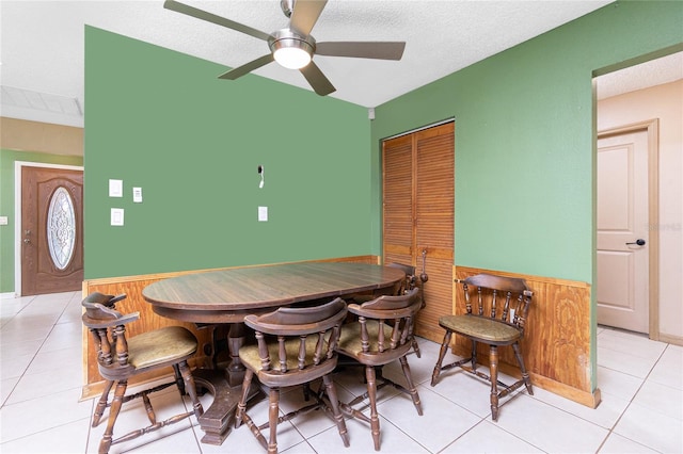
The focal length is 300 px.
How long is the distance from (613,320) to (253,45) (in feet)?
15.3

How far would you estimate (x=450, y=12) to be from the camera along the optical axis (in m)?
2.04

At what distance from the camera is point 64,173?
5082mm

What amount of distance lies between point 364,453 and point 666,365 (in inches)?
110

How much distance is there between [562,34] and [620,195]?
2.19 m

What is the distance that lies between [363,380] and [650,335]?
10.2 feet

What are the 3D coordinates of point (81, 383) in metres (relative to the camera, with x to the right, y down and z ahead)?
(-1.99, 1.20, 2.34)

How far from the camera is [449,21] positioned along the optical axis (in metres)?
2.14

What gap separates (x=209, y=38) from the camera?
7.75 ft

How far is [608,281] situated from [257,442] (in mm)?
3988

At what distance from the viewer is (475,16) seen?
6.84 feet

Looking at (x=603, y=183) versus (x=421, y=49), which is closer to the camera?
(x=421, y=49)

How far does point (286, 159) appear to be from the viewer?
3160 millimetres

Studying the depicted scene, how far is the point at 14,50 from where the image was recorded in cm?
253

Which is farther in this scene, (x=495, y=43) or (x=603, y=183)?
(x=603, y=183)

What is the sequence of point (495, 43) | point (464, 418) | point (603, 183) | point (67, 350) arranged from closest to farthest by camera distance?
point (464, 418), point (495, 43), point (67, 350), point (603, 183)

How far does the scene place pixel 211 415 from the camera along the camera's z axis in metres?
1.77

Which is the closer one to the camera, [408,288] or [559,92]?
[559,92]

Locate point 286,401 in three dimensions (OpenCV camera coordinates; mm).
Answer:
(-384, 1218, 2127)

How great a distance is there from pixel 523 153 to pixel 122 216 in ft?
10.3

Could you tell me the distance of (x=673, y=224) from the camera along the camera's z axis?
9.93 feet

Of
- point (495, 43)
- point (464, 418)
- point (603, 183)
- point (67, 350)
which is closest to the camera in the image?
point (464, 418)

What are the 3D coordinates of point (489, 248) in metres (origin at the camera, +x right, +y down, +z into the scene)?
(1.28, 0.19, 2.64)
